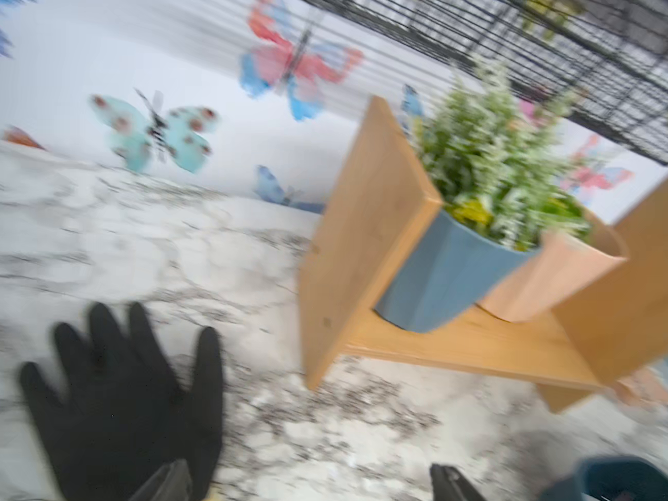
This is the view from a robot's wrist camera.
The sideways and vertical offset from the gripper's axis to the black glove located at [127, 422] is 13.2 cm left and 11.3 cm down.
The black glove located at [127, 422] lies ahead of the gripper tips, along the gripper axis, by 12.4 cm.
